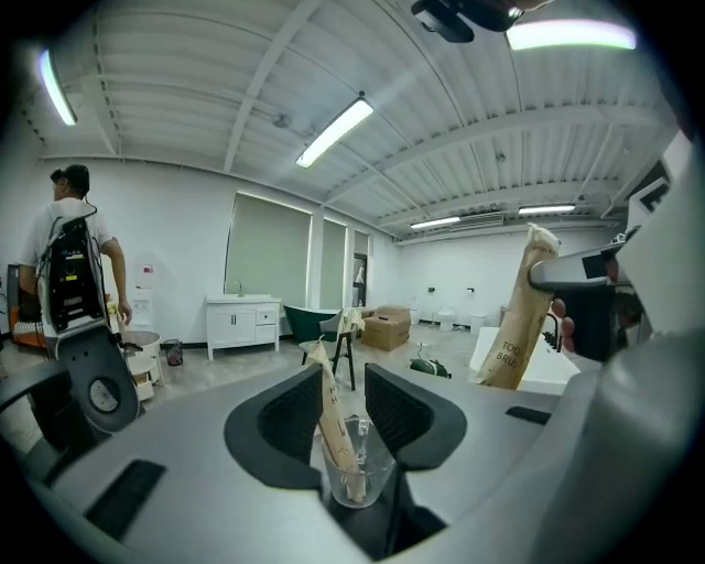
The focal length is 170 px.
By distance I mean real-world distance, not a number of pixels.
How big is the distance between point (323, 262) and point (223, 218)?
80.23 inches

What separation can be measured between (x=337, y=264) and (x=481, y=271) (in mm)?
3649

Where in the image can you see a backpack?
(69, 259)

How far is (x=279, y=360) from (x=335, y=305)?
2002 millimetres

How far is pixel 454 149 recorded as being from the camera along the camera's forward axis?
1.61m

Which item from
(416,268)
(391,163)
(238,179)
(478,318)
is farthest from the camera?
(416,268)

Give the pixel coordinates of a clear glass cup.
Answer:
(357, 477)

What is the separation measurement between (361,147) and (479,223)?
10.474 ft

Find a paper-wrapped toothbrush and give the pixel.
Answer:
(333, 418)

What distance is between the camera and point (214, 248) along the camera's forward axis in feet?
6.69

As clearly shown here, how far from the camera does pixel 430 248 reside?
15.115ft

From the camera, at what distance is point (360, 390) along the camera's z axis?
143.5 centimetres

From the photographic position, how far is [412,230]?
4741 millimetres

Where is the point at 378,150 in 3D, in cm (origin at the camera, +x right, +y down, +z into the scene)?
(38.7, -175.4, 186.0)

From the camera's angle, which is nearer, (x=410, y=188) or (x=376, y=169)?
(x=376, y=169)

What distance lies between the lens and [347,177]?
2528 millimetres

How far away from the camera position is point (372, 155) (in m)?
1.98

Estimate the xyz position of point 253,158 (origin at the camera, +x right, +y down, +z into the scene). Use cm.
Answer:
(-138.3, -179.9, 188.5)

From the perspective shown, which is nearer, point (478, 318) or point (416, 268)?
point (478, 318)

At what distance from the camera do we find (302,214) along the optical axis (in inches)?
121.79
